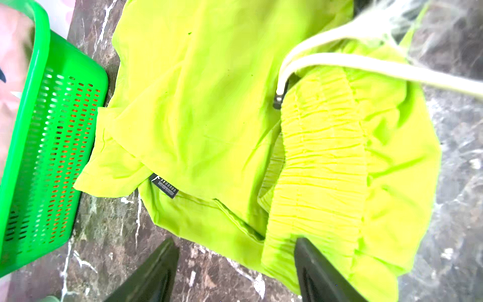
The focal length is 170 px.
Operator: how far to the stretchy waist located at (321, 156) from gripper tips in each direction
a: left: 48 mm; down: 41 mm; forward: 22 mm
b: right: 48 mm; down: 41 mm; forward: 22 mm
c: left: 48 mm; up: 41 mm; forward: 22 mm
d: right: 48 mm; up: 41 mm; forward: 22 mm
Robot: d
